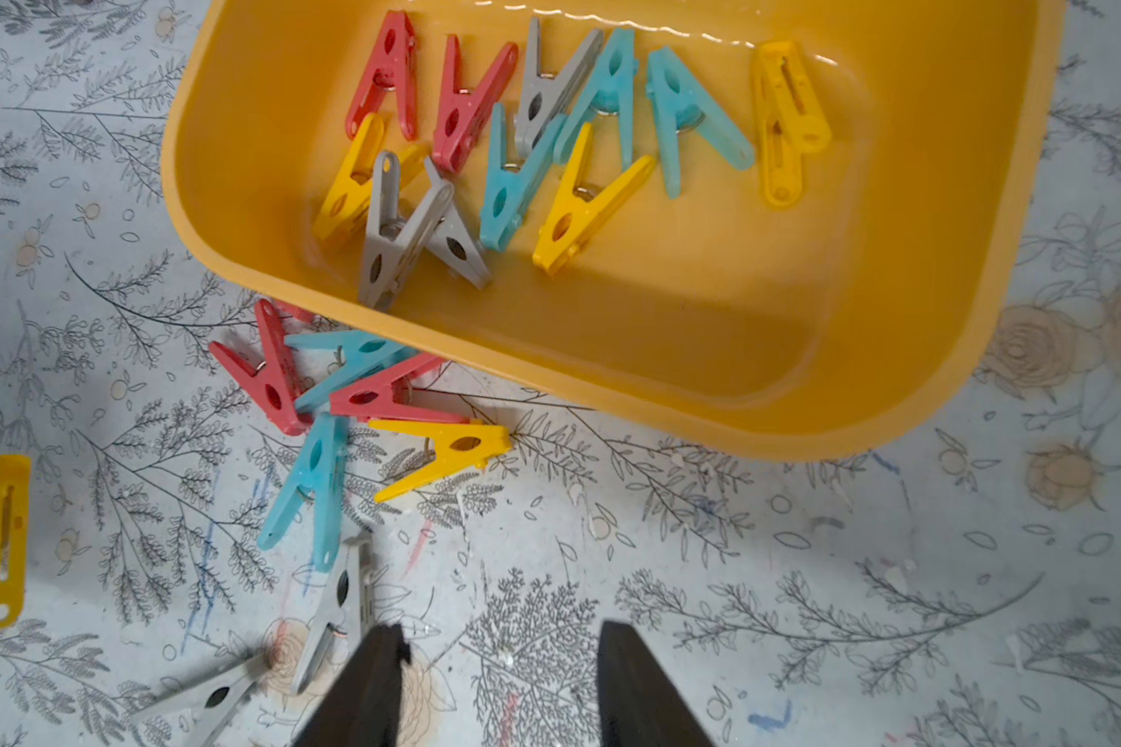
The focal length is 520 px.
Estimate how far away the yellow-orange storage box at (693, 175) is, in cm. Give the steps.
Physical size: about 24.6 cm
Edges: (162, 175), (1035, 175)
Size in pixels = 1035 - 162 = 873 px
Depth = focal length * physical size / size in pixels = 520 * 24.6 / 873 = 14.7 cm
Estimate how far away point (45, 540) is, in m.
0.24
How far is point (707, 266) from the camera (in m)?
0.20
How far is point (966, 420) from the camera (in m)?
0.17
